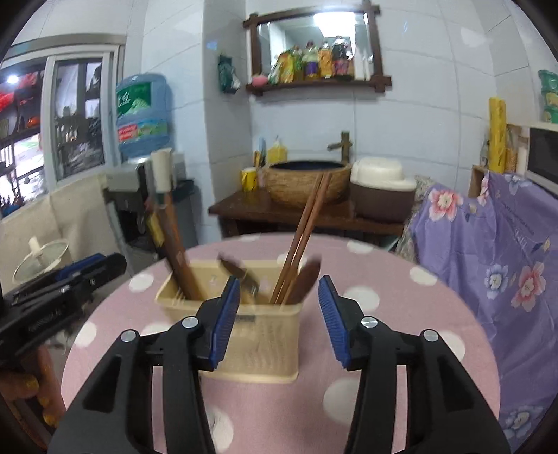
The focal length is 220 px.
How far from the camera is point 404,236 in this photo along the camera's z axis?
0.642 metres

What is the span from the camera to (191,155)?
905 mm

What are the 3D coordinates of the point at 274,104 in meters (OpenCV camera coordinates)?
(-0.022, -0.671, 1.056)

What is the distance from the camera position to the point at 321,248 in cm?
54.4

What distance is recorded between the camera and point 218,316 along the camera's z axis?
3.38 inches

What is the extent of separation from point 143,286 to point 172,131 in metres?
0.791

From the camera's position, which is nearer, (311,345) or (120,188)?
(311,345)

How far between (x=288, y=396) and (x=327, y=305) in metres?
0.204

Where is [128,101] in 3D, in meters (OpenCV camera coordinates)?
(-0.632, -0.525, 0.625)

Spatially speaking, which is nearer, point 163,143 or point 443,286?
point 443,286

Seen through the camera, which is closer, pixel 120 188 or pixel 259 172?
pixel 120 188

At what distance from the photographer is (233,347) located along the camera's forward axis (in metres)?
0.196

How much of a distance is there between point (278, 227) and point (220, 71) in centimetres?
79.1

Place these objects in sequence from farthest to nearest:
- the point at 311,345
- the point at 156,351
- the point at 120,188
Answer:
the point at 120,188 > the point at 311,345 > the point at 156,351

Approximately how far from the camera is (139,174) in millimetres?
705

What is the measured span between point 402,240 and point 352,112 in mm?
687

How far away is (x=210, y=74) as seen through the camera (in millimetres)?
759

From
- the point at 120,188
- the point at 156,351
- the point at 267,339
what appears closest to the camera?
the point at 156,351

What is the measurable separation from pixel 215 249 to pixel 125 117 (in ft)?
2.357

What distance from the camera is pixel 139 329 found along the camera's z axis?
0.303m

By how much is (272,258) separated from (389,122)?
2.956 ft

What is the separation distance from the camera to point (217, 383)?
8.96 inches

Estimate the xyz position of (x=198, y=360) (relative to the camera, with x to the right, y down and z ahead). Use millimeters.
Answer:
(-29, 49, 64)
